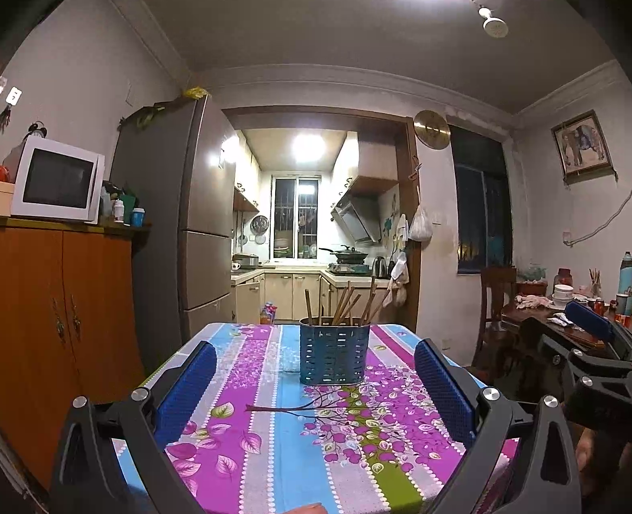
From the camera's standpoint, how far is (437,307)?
1.719 meters

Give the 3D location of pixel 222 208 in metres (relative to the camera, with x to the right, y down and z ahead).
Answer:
(-0.534, -0.282, 1.329)

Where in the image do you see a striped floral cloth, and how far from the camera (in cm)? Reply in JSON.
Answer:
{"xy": [274, 438], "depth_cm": 30.8}

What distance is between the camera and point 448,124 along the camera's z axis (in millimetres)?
1847

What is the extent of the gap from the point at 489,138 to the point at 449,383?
9.265 ft

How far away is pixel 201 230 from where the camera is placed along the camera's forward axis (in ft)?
3.599

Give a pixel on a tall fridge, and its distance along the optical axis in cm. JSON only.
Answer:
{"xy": [186, 236], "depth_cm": 96.3}

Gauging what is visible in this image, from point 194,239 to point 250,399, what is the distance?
83.1cm

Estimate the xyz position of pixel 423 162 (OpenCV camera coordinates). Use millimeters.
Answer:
(835, -746, 1709)

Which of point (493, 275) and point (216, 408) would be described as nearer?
point (216, 408)

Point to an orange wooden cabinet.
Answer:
(61,317)

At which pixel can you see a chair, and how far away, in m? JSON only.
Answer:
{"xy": [496, 301], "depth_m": 1.706}

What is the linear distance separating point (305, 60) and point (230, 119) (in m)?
0.779

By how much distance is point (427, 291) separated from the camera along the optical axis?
170.8cm

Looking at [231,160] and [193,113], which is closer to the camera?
[193,113]

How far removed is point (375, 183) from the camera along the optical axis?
214.1cm

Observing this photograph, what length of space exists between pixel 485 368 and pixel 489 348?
184 millimetres

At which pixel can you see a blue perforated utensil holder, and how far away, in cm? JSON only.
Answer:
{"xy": [334, 351], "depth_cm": 48.7}

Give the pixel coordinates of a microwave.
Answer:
(57, 184)

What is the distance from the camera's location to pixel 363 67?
1.580 metres

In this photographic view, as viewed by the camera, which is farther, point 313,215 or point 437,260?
point 313,215

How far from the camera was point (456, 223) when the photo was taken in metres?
1.736

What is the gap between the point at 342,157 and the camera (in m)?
2.766
